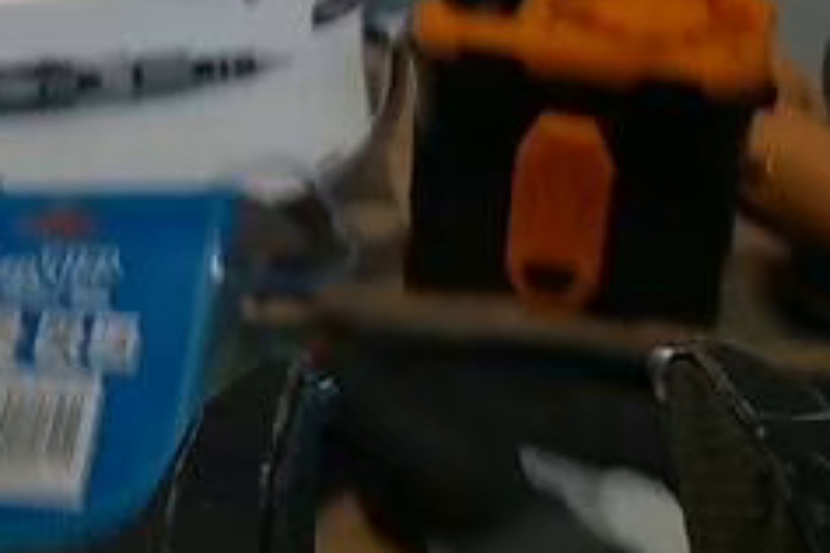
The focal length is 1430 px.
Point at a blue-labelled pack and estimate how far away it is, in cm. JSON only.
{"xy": [36, 348], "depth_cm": 27.5}
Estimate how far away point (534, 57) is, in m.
0.33
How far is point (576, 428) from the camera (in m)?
0.27
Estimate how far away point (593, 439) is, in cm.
26.8
